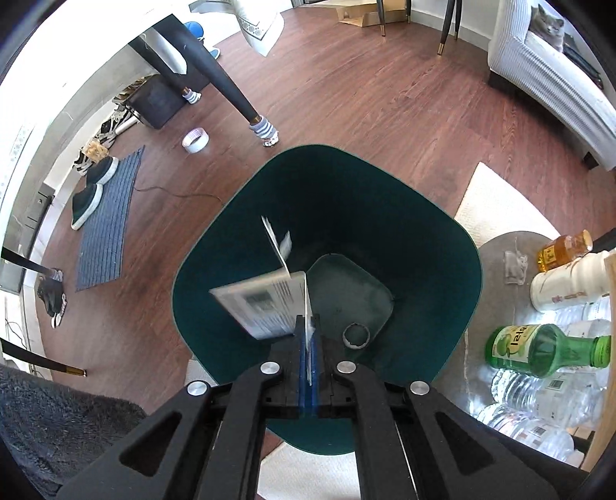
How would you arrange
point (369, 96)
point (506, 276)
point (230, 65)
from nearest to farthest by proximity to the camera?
1. point (506, 276)
2. point (369, 96)
3. point (230, 65)

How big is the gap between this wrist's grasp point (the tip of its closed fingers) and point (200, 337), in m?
0.126

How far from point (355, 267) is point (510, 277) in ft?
0.939

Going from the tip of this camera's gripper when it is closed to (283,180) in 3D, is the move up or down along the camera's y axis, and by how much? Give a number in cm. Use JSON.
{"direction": "up", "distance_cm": 11.8}

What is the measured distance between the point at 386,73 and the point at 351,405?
92.9 centimetres

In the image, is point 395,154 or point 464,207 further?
point 395,154

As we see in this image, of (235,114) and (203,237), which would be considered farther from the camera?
(235,114)

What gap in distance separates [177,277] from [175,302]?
2.3cm

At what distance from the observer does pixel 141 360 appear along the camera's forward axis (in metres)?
0.489

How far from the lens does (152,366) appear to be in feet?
1.571

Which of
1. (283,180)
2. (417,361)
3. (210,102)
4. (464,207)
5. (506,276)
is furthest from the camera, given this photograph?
(210,102)

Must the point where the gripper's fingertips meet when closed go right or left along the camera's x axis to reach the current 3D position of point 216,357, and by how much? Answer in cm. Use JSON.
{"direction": "left", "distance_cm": 8.4}

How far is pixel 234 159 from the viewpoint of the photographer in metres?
0.591

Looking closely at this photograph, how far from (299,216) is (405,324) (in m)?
0.209

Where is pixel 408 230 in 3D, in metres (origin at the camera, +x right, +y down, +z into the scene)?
(0.104, -0.029, 0.228)

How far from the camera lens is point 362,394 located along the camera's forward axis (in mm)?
63

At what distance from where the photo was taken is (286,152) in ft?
0.672

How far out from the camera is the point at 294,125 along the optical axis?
23.16 inches

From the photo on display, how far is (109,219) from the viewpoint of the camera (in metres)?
0.656

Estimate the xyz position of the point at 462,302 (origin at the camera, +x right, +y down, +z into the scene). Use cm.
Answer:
(12.9, 3.6, 16.5)

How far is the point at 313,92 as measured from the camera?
2.042 feet

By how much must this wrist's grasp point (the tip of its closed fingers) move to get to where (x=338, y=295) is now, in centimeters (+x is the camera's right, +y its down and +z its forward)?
(5.8, 3.1, 31.0)

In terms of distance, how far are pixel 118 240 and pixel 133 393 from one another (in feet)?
1.636

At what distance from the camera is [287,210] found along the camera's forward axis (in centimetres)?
27.8

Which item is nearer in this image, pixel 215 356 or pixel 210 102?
pixel 215 356

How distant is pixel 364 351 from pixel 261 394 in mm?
373

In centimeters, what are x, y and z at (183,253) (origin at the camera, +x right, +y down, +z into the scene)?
(-31.2, -1.6, 54.0)
